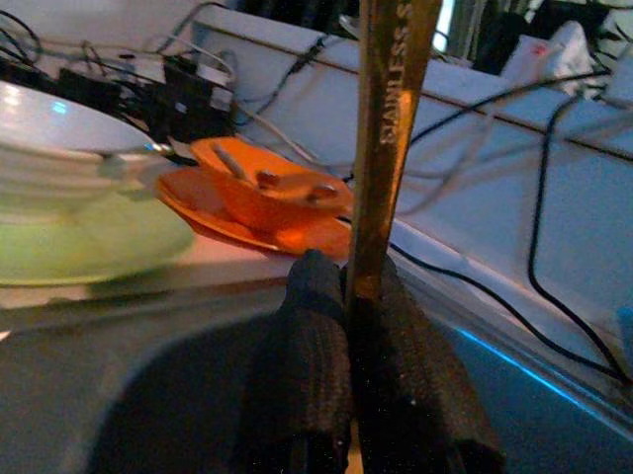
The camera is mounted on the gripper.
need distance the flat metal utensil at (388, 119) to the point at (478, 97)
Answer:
43.5 centimeters
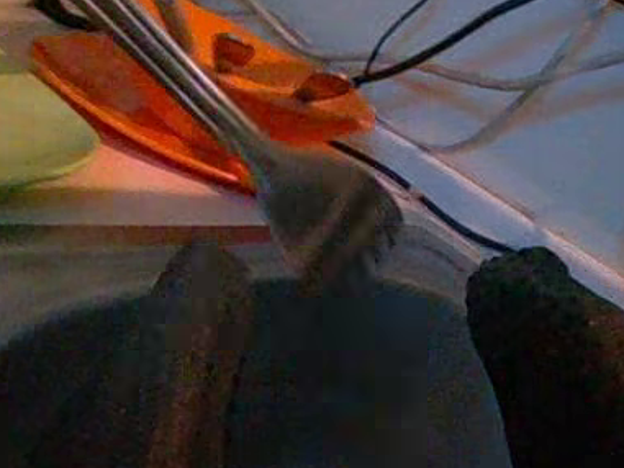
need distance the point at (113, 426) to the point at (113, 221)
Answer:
22.0 centimeters
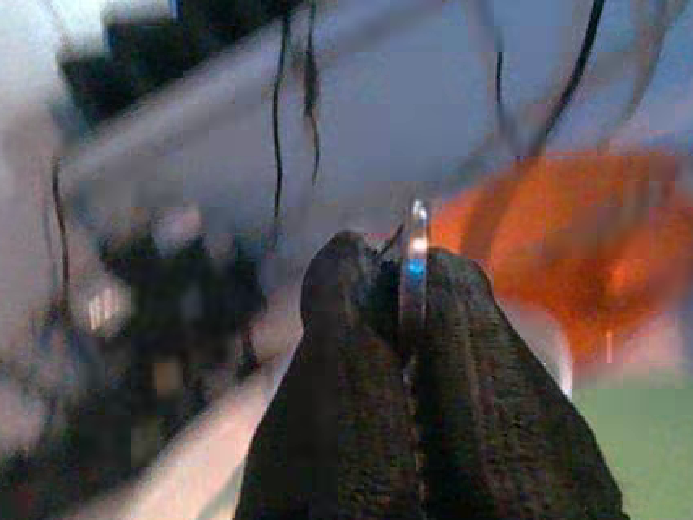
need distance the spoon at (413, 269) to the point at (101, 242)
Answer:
68.3 centimeters
